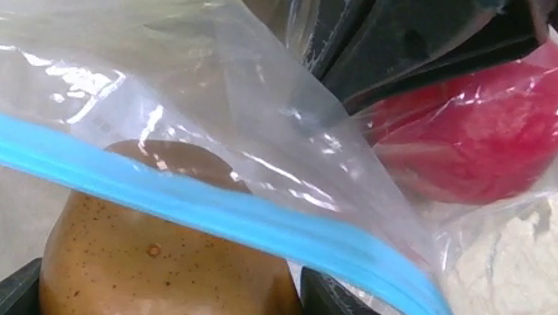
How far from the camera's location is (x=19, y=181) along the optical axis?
0.18 metres

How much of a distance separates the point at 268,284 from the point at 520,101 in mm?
122

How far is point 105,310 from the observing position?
0.10m

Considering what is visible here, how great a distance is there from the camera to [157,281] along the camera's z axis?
0.10m

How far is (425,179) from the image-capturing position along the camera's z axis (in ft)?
0.68

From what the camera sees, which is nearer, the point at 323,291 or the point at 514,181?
the point at 323,291

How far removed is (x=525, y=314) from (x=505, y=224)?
0.04m

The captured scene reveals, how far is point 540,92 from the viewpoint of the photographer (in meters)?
0.20

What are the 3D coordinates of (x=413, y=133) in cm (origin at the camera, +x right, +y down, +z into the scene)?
(4.5, -0.8, 19.4)

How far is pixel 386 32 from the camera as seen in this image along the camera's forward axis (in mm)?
134

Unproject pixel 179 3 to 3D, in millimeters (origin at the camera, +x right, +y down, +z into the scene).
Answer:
(-36, -55, 196)

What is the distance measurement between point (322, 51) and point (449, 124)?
0.188ft

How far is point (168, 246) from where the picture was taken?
110mm

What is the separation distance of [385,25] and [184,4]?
0.09 meters

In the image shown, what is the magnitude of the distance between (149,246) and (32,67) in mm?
102

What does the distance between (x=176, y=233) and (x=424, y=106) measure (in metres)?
0.11

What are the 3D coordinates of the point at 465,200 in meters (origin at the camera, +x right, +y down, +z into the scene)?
(0.068, 0.016, 0.213)

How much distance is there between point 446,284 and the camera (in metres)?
0.25

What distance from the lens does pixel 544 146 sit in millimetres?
197
